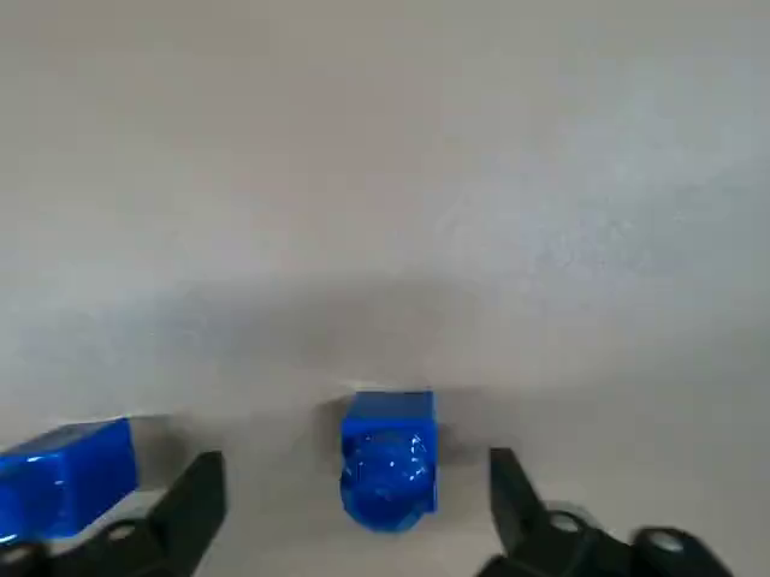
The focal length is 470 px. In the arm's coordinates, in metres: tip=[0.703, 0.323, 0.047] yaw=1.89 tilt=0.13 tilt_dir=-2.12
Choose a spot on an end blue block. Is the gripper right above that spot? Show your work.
End blue block: pixel (388, 470)
Where the gripper would land: (361, 453)
Gap right in the picture ~ 0.010 m
Gap up in the picture ~ 0.000 m
Picture right, in the arm's axes = (cos(yaw), sin(yaw)) = (cos(1.89), sin(1.89)) = (-0.314, 0.949)
Picture up, in the arm's axes = (-sin(yaw), cos(yaw)) = (-0.949, -0.314)
Move = gap right * picture right + gap up * picture up = 0.010 * (-0.314, 0.949) + 0.000 * (-0.949, -0.314) = (-0.003, 0.009) m
Target = tip + move = (0.703, 0.323) + (-0.003, 0.009) = (0.700, 0.332) m
Length of the move = sqrt((-0.003)**2 + 0.009**2) = 0.009 m
Lined up (within 0.02 m)? 0.009 < 0.02, so yes
